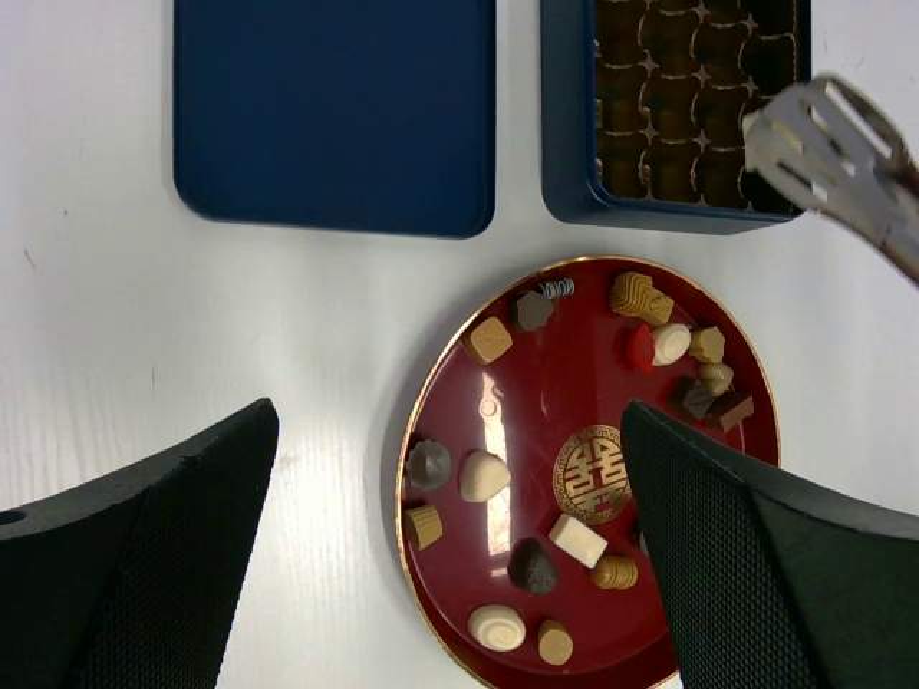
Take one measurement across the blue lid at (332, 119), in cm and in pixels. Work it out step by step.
Real size ≈ 19.1 cm
Edge pixels: (174, 119), (494, 119)
Apparent size = 494 - 174 = 320 px
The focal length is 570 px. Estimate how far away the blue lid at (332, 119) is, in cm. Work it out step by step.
Distance from the camera = focal length * real size / apparent size = 570 * 19.1 / 320 = 34.0 cm
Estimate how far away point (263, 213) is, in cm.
32.1
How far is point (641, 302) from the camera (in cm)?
37.9
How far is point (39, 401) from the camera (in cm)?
28.4
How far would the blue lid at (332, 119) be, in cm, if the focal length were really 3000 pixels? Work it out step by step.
Distance from the camera = focal length * real size / apparent size = 3000 * 19.1 / 320 = 179.1 cm
